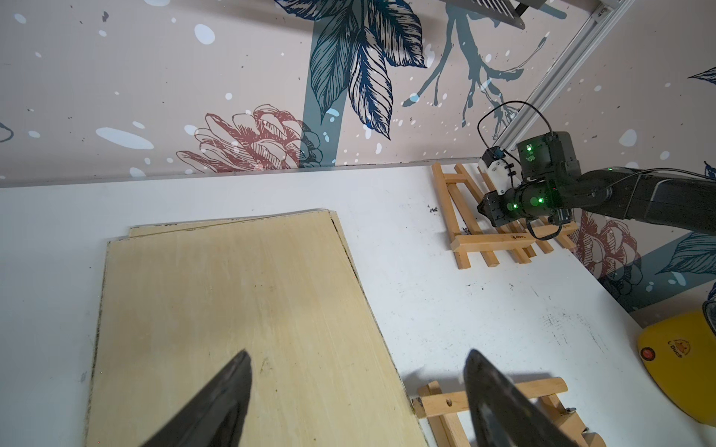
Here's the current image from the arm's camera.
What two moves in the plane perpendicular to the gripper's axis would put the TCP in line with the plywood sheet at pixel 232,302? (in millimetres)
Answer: left 154 mm, down 140 mm
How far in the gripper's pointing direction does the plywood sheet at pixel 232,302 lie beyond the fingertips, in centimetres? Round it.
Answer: 17 cm
